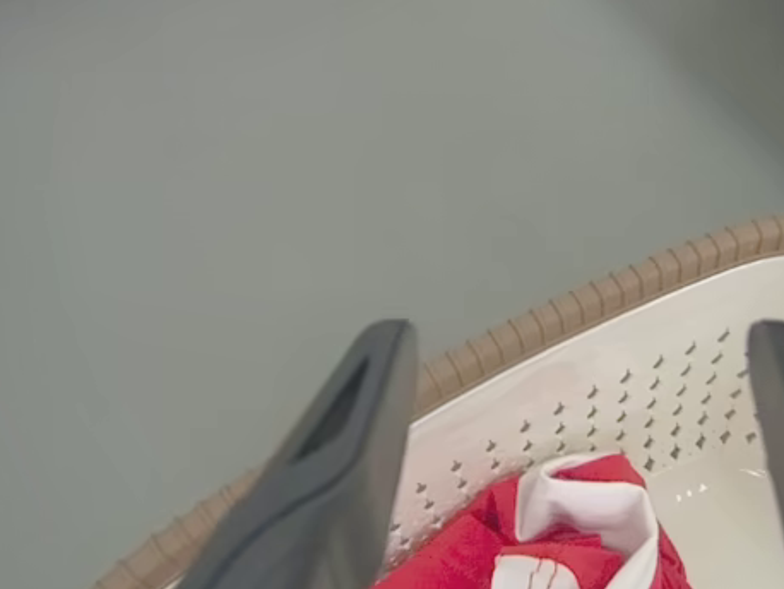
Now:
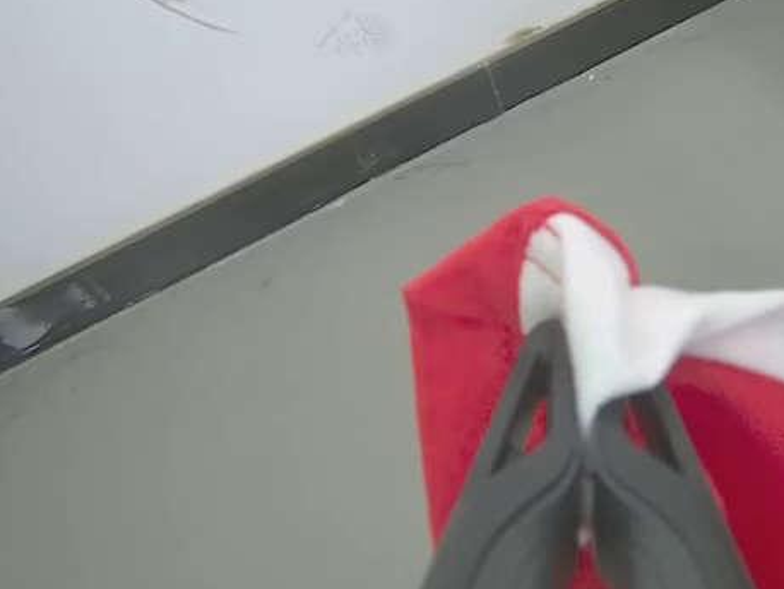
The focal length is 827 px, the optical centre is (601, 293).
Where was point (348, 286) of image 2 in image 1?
[6, 85]
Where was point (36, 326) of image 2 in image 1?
out of view
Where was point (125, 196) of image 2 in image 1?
out of view
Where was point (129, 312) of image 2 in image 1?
out of view
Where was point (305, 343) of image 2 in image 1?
out of view
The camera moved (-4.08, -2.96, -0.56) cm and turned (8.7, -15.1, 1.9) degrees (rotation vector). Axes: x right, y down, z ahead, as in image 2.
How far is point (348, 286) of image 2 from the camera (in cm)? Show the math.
In image 1: (6, 85)
Lens distortion: too large to triangulate
Depth by eye ≈ 55.6 cm
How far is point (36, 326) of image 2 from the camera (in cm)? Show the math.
In image 1: out of view, so can't triangulate
Depth by eye ≈ 55.7 cm
